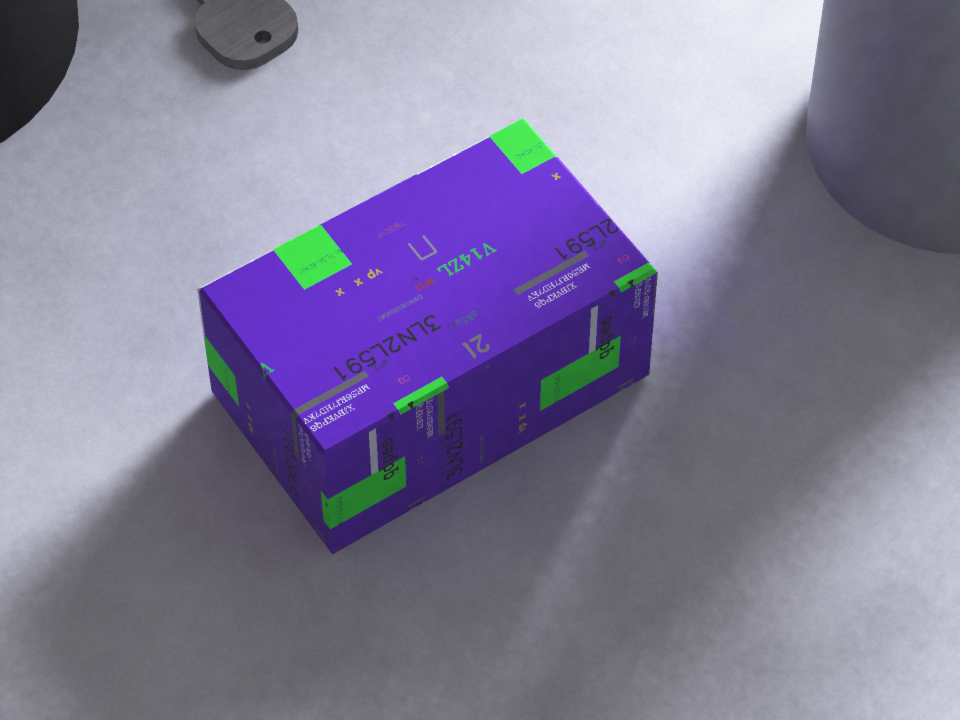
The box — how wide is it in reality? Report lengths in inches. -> Somewhere near 2.4 in.
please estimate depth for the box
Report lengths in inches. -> 22.9 in, roughly.
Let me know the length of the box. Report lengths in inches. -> I'd say 3.6 in.
